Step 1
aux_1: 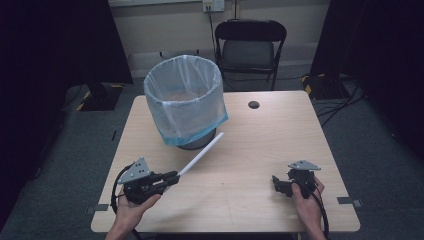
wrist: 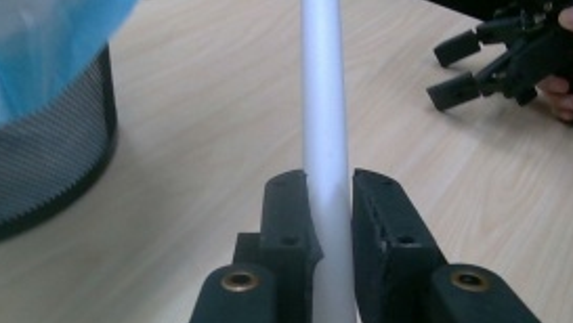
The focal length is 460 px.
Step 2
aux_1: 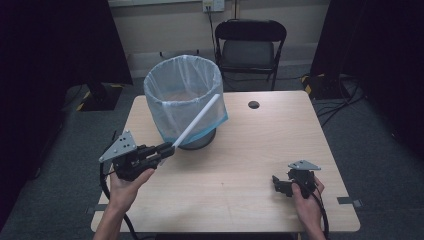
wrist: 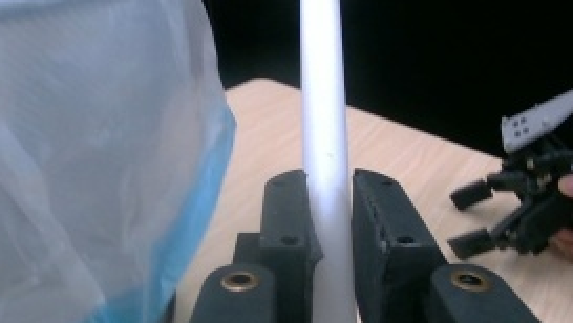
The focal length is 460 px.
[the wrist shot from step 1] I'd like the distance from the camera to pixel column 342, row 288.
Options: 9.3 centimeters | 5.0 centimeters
9.3 centimeters
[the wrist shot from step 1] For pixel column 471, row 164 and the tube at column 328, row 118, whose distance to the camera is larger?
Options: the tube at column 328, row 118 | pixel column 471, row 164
pixel column 471, row 164
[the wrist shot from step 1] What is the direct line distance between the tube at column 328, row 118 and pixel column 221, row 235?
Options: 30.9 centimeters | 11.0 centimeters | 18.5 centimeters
18.5 centimeters
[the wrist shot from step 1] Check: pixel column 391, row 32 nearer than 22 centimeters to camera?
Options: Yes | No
No
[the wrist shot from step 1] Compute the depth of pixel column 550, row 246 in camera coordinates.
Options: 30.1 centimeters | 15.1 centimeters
30.1 centimeters
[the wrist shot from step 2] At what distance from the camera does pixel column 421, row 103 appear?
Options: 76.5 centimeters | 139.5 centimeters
139.5 centimeters
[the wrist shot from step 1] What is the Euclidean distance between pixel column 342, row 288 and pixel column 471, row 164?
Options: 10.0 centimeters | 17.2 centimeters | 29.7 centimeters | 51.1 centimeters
29.7 centimeters
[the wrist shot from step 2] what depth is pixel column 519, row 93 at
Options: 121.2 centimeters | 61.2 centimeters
121.2 centimeters
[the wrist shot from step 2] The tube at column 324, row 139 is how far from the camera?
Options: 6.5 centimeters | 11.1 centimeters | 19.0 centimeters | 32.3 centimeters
11.1 centimeters
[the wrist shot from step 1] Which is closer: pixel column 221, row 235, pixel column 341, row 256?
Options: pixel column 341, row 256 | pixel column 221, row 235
pixel column 341, row 256
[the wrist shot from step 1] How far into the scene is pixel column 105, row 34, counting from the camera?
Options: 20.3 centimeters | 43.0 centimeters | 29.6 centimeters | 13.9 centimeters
20.3 centimeters
